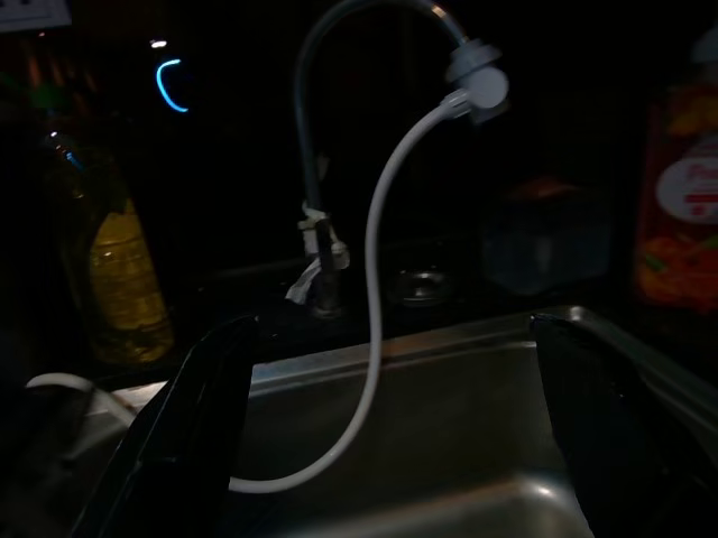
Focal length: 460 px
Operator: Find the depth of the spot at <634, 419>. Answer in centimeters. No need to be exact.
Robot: 7 cm.
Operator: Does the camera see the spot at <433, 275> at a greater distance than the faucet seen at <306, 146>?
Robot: Yes.
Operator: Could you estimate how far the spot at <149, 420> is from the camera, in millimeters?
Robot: 69 mm.
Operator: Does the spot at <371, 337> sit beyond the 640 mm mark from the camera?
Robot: No.
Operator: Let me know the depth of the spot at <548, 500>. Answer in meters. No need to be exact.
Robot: 0.46 m.
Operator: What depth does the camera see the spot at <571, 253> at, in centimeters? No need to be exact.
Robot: 48 cm.
